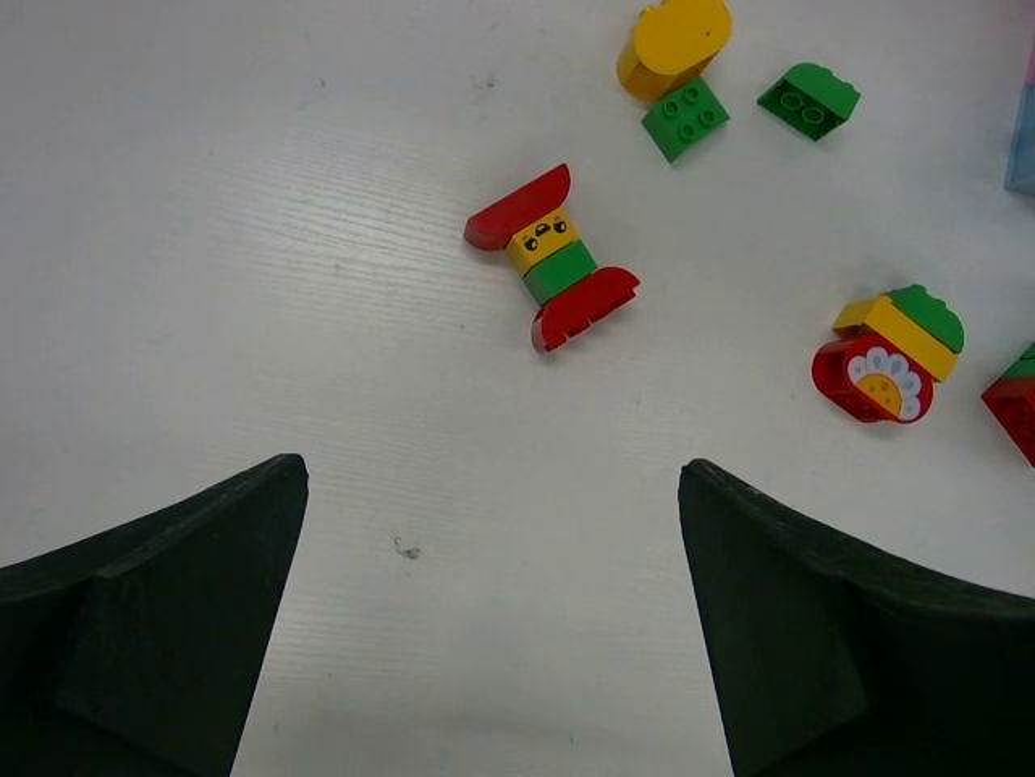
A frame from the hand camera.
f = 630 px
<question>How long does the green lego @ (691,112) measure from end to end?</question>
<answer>approximately 4.3 cm</answer>
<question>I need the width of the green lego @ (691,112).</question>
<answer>approximately 2.9 cm</answer>
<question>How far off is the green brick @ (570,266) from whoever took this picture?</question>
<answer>approximately 33.9 cm</answer>
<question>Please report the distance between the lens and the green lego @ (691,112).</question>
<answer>approximately 36.6 cm</answer>
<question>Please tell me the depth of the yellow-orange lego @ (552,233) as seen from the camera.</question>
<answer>approximately 33.8 cm</answer>
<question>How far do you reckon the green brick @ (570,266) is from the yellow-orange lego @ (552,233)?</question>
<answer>approximately 2.0 cm</answer>
